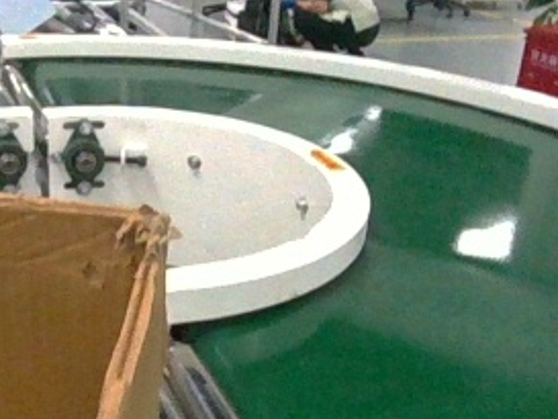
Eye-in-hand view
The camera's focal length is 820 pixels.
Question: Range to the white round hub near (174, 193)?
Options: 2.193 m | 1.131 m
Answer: 1.131 m

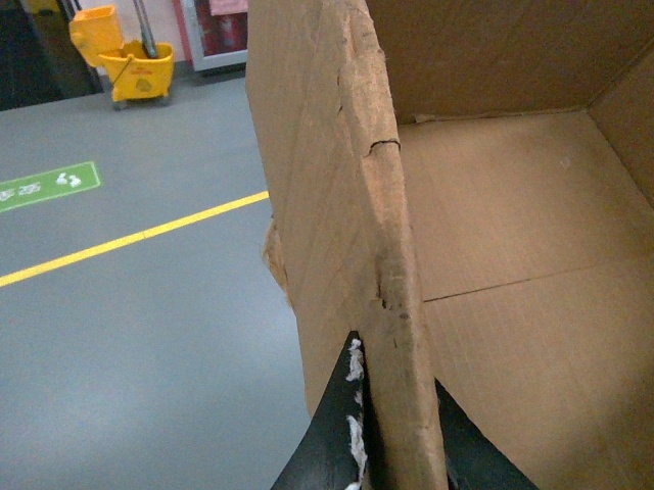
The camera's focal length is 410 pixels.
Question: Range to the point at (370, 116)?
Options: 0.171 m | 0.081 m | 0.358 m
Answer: 0.081 m

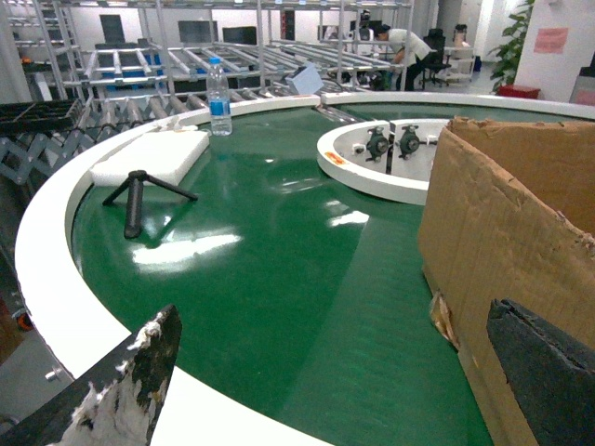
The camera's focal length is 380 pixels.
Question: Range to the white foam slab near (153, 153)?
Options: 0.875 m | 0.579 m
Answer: 0.875 m

